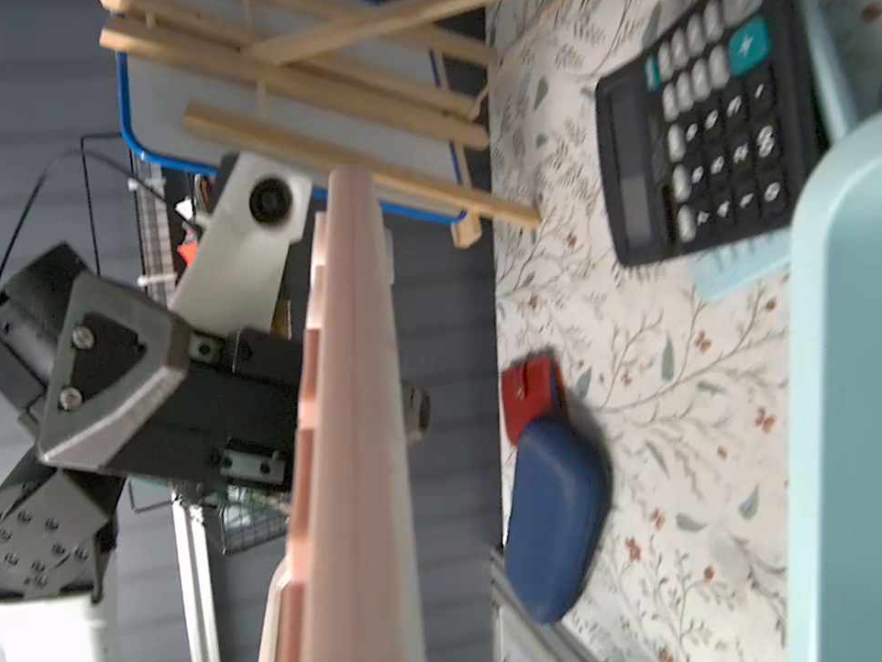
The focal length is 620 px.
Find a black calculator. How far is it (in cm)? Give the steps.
Pixel: (706, 114)
Edge pixels: (685, 7), (727, 243)
Apparent size = √((727 - 685)² + (243 - 7)²) = 240 px
Real size ≈ 12.0 cm
Distance from the camera = focal length × real size / apparent size = 620 × 12.0 / 240 = 31.0 cm
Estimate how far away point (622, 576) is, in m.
0.53
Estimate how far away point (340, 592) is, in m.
0.08
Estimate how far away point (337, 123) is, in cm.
49.6
